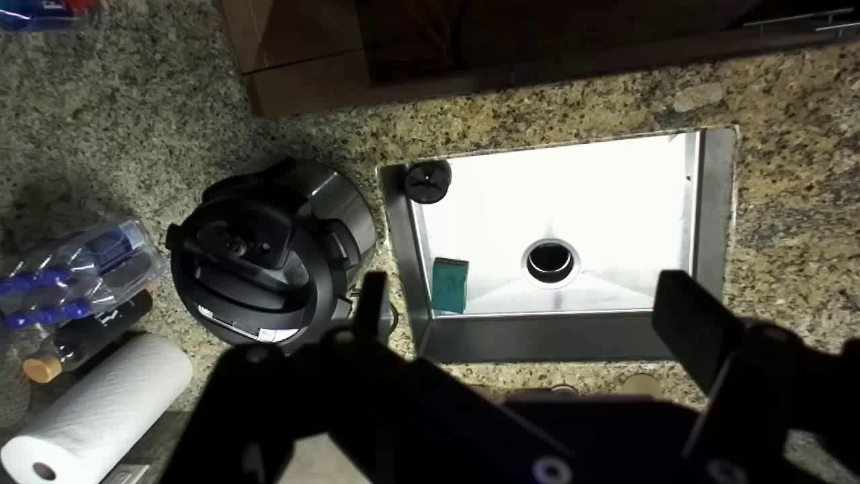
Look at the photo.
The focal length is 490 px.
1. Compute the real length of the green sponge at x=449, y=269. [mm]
111 mm
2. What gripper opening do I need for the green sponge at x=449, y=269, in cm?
7.0 cm
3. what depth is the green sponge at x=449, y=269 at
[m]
1.013 m
